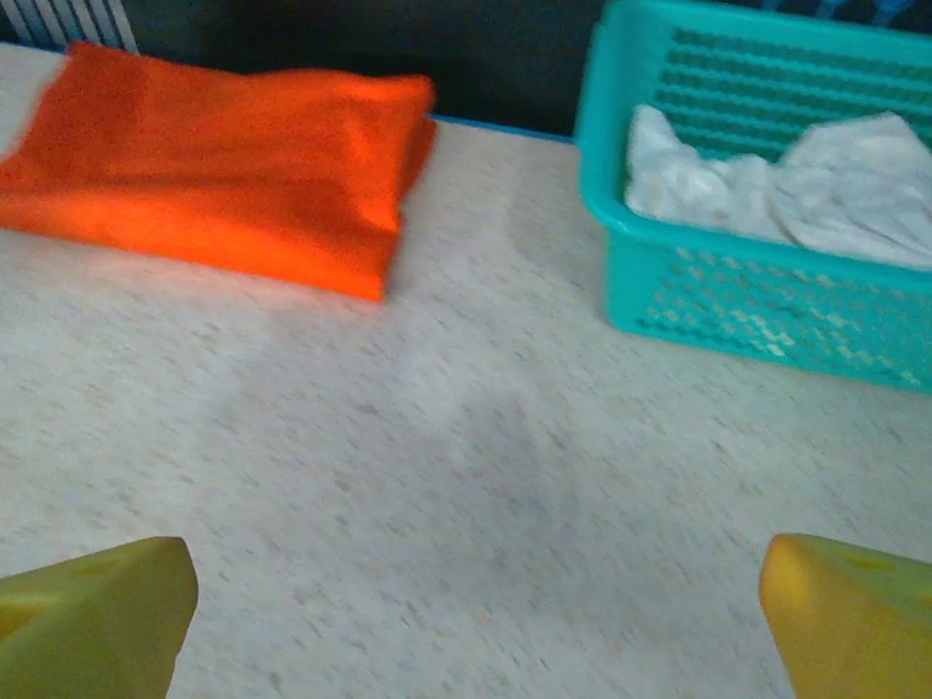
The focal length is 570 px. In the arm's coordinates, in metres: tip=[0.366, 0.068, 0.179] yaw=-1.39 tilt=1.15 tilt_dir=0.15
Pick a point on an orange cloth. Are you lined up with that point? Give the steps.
Orange cloth: pixel (277, 175)
Going straight down, the gripper lands: below the picture
Gap right in the picture ~ -0.118 m
Gap up in the picture ~ 0.293 m
Picture right, in the arm's axes = (cos(yaw), sin(yaw)) = (cos(-1.39), sin(-1.39)) = (0.180, -0.984)
Picture up, in the arm's axes = (-sin(yaw), cos(yaw)) = (0.984, 0.180)
Move = gap right * picture right + gap up * picture up = -0.118 * (0.180, -0.984) + 0.293 * (0.984, 0.180) = (0.267, 0.169) m
New position = tip + move = (0.366, 0.068) + (0.267, 0.169) = (0.633, 0.237) m
Distance to move = sqrt(0.267**2 + 0.169**2) = 0.316 m
Lined up (within 0.02 m)? 0.316 >= 0.02, so no
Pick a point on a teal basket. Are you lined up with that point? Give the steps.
Teal basket: pixel (739, 79)
Going straight down, the gripper lands: below the picture
Gap right in the picture ~ 0.198 m
Gap up in the picture ~ 0.377 m
Picture right, in the arm's axes = (cos(yaw), sin(yaw)) = (cos(-1.39), sin(-1.39)) = (0.180, -0.984)
Picture up, in the arm's axes = (-sin(yaw), cos(yaw)) = (0.984, 0.180)
Move = gap right * picture right + gap up * picture up = 0.198 * (0.180, -0.984) + 0.377 * (0.984, 0.180) = (0.407, -0.127) m
New position = tip + move = (0.366, 0.068) + (0.407, -0.127) = (0.773, -0.059) m
Distance to move = sqrt(0.407**2 + (-0.127)**2) = 0.426 m
Lined up (within 0.02 m)? 0.426 >= 0.02, so no
